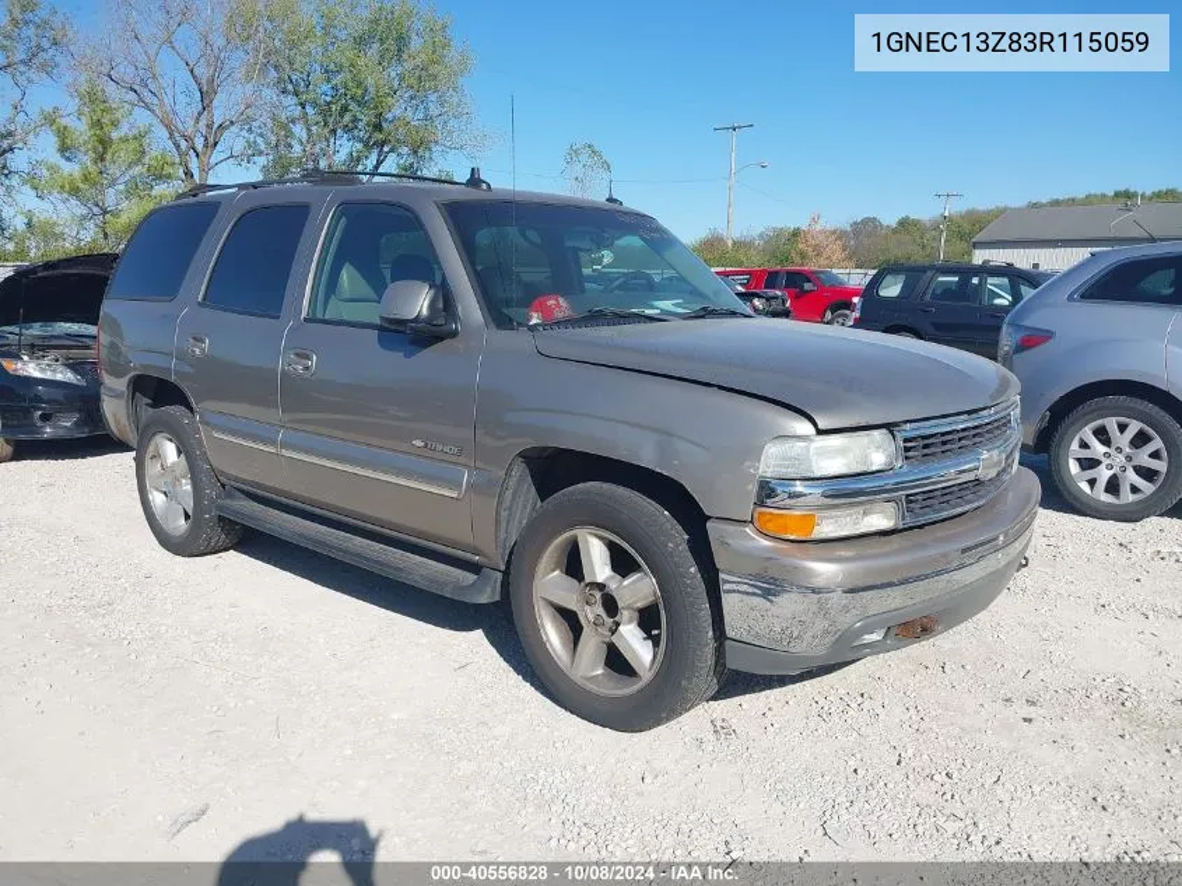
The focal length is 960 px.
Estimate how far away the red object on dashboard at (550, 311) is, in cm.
388.5
